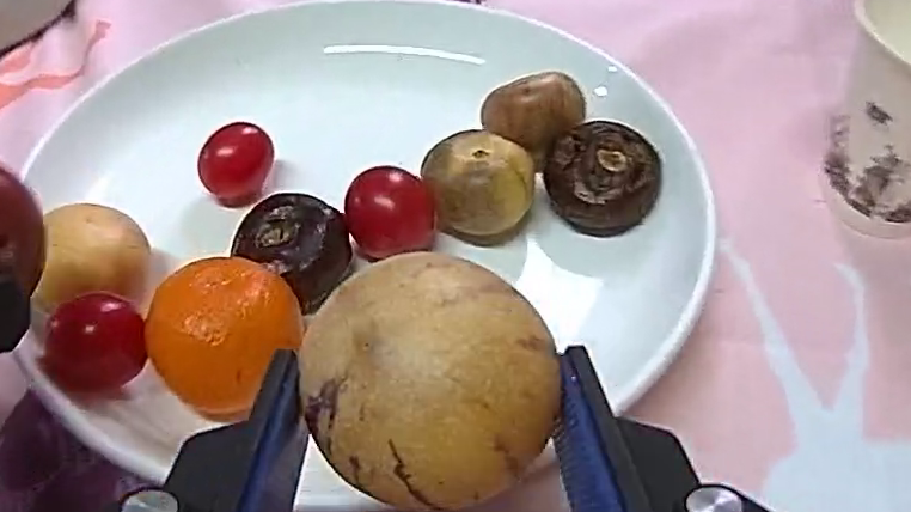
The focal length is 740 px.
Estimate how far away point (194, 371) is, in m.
0.191
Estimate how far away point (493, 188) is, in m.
0.248
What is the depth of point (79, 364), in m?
0.192
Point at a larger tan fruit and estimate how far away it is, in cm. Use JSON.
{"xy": [430, 383], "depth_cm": 10.6}
